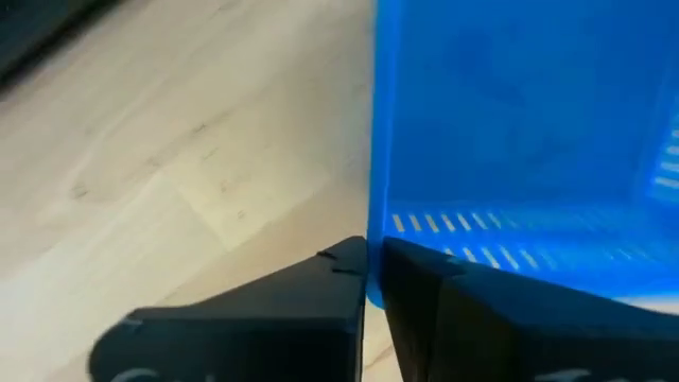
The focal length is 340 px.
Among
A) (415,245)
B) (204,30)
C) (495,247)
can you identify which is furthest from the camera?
(495,247)

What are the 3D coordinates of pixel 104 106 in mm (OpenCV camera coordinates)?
(-93, -34, 133)

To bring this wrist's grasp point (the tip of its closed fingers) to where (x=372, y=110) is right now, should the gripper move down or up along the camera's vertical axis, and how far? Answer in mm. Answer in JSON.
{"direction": "up", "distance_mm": 54}

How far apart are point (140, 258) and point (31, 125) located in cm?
6.6

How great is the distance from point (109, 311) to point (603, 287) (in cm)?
21.9

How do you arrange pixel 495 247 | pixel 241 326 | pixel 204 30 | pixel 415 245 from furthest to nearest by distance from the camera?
pixel 495 247 > pixel 204 30 > pixel 415 245 > pixel 241 326

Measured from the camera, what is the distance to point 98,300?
157 millimetres

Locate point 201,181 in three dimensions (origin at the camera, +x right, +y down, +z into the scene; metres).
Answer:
(-0.060, -0.005, 0.146)

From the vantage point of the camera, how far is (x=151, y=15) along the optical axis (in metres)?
0.12

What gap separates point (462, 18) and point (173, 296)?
0.573ft

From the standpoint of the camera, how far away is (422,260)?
7.7cm

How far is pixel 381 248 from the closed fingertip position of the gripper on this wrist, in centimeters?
1.5

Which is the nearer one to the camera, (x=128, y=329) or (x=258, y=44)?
(x=128, y=329)

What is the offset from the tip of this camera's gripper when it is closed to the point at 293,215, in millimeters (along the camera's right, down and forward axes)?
(-32, -9, 45)

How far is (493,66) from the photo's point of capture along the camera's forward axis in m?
0.14

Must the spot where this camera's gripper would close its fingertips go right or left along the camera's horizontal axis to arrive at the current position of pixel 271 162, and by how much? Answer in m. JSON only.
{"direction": "left", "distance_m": 0.040}

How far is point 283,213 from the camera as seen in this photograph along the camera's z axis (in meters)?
0.15

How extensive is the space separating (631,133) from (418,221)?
0.354 ft

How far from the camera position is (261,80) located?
0.447ft

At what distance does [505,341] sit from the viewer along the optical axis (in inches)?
1.54

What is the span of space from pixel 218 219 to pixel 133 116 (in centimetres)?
5.3

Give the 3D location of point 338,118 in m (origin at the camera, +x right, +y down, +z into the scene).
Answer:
(-0.001, -0.032, 0.144)

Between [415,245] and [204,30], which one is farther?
[204,30]

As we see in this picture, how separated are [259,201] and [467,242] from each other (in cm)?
9.3

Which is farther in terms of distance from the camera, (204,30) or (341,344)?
(204,30)

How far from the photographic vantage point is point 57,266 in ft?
0.49

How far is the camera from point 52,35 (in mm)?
123
